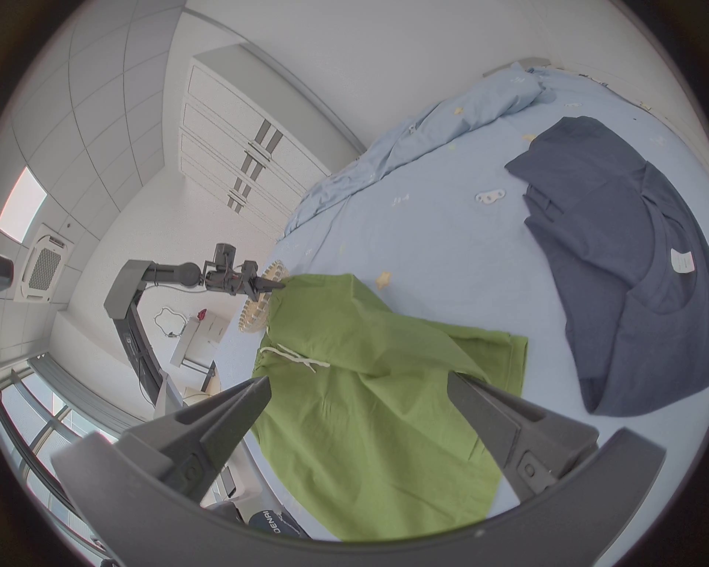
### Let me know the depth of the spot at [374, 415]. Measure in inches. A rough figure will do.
8

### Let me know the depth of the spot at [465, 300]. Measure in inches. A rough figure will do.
8

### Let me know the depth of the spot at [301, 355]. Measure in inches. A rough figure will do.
14

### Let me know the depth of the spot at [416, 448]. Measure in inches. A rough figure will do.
6

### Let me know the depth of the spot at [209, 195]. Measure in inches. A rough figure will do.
77

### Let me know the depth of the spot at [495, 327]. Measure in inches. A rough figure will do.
7

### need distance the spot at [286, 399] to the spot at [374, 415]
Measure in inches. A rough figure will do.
7

